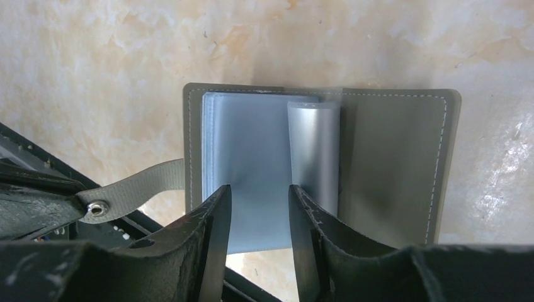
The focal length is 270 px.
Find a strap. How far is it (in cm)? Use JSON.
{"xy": [124, 195], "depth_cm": 13.8}
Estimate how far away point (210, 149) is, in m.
0.148
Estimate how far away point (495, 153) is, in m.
0.129
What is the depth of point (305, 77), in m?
0.168
